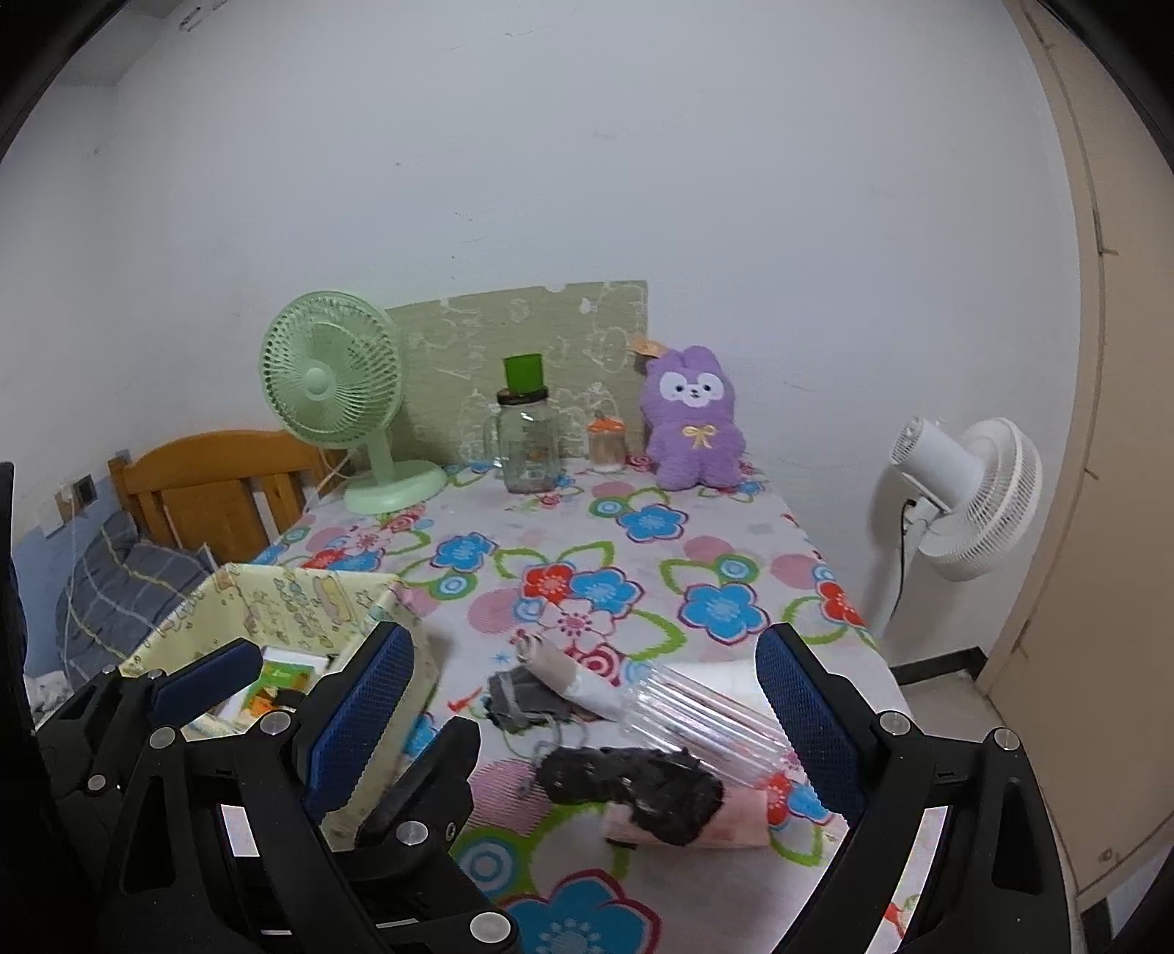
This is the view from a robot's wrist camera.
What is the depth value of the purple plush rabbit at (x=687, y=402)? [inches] Roughly 23.6 in from the viewpoint.
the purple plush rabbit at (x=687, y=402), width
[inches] Probably around 4.8 in.
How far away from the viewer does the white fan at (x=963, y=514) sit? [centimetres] The depth is 52.2 cm.
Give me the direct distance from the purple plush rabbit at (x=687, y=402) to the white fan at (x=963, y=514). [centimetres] Best guess: 48.5 cm.
